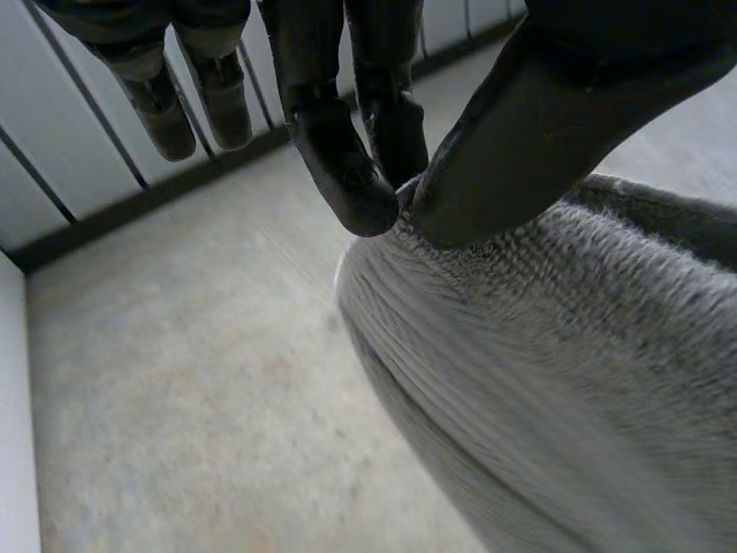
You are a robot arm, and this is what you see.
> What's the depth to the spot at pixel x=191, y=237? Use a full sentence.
The camera is separated from the spot at pixel x=191, y=237 by 1142 millimetres.
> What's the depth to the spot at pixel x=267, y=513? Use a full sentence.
The camera is separated from the spot at pixel x=267, y=513 by 609 millimetres.
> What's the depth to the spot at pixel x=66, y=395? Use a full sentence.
The camera is separated from the spot at pixel x=66, y=395 by 854 millimetres.
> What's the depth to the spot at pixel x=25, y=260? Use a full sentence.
The camera is separated from the spot at pixel x=25, y=260 by 1182 millimetres.
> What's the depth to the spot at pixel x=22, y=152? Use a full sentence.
The camera is separated from the spot at pixel x=22, y=152 by 1060 millimetres.
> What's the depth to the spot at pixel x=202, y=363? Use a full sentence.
The camera is separated from the spot at pixel x=202, y=363 by 832 millimetres.
